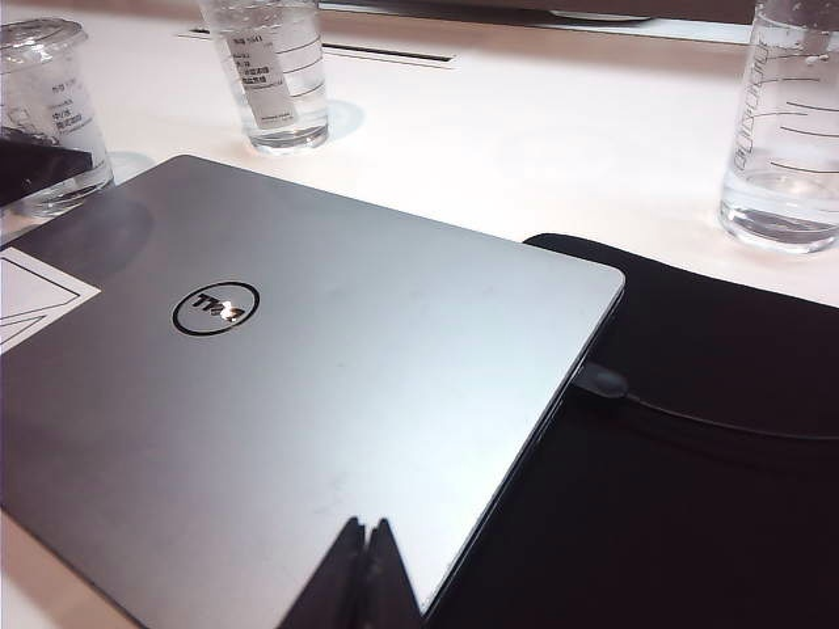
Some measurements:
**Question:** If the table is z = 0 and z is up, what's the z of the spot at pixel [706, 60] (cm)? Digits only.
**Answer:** 0.0

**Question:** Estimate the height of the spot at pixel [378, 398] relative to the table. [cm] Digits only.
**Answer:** 2.6

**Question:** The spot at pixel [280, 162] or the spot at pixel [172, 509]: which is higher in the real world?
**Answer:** spot at pixel [172, 509]

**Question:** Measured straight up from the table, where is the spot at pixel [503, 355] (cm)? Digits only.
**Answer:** 2.7

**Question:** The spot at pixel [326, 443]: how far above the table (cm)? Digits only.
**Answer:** 2.6

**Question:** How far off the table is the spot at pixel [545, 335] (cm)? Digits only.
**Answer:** 2.7

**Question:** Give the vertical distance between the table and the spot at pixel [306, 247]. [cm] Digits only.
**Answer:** 2.6

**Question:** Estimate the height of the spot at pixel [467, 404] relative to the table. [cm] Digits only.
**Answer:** 2.6

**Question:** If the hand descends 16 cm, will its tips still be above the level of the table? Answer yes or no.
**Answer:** No.

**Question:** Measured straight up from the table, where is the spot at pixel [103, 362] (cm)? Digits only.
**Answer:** 2.5

